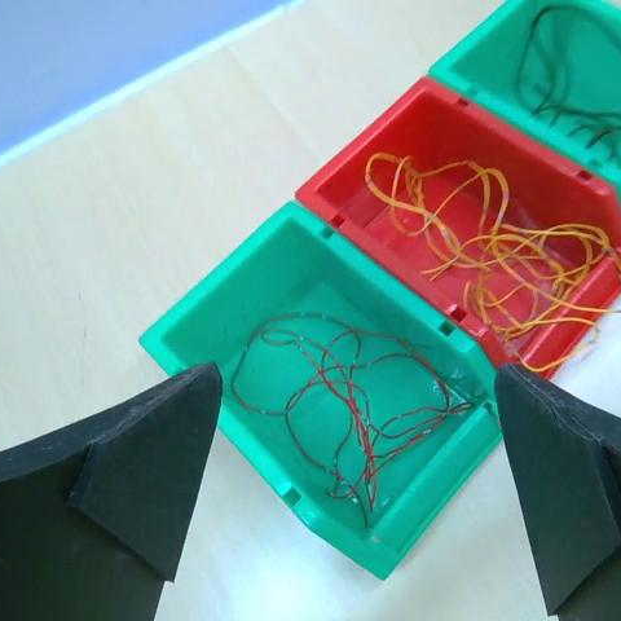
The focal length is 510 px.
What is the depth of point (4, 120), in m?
0.427
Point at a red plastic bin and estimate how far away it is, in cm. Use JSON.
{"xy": [432, 126], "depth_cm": 33.7}
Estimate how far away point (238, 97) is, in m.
0.441
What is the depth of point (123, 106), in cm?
45.3
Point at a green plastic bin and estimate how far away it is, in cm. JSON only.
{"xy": [294, 265], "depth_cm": 32.9}
